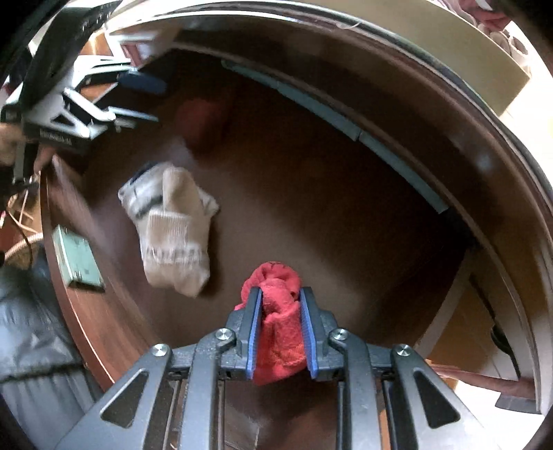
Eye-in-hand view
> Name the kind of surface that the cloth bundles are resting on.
A dark brown wooden tabletop
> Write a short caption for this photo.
A gripper holds a rolled piece of fabric above a dark wooden surface, with another bundle lying nearby.
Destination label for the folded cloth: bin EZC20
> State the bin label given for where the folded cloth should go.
The folded cloth should go to bin EZC20.
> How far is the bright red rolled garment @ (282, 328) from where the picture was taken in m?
0.098
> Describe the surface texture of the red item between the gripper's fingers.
Soft, wrinkled fabric
